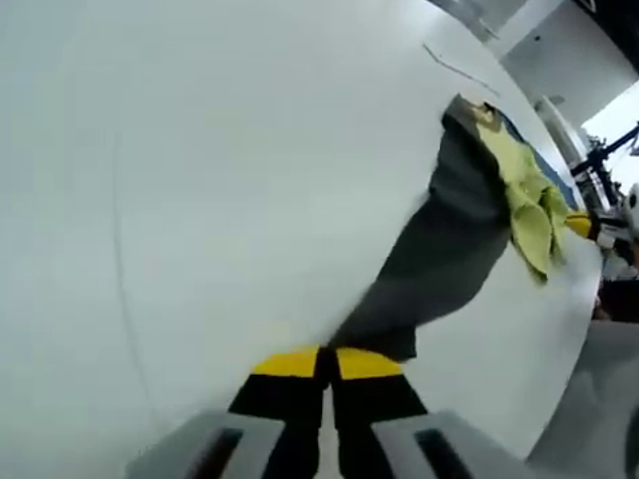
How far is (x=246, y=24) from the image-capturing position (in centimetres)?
22.6

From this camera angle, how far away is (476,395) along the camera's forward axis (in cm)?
17.8

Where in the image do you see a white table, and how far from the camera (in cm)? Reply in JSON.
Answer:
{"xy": [151, 182], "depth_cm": 13.9}

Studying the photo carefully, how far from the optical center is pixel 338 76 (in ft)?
0.807

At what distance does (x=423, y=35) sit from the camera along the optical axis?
1.473 feet

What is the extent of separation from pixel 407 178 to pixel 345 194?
0.226ft

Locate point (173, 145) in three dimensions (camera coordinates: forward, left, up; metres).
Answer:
(0.152, 0.091, 0.058)

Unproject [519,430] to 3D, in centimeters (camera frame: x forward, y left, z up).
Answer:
(18.5, -20.5, -20.2)

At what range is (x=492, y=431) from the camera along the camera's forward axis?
0.172 metres

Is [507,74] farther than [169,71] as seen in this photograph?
Yes

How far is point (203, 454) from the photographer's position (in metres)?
0.048

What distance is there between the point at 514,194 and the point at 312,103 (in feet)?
0.810

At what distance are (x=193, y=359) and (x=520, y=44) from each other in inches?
237.10

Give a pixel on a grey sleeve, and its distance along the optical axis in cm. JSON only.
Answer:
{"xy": [439, 248], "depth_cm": 20.8}

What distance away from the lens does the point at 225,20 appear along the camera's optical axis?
217 millimetres

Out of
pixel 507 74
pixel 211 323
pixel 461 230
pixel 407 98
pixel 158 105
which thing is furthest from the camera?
pixel 507 74

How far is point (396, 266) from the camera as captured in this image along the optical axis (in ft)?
0.604

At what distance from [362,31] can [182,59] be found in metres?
0.275
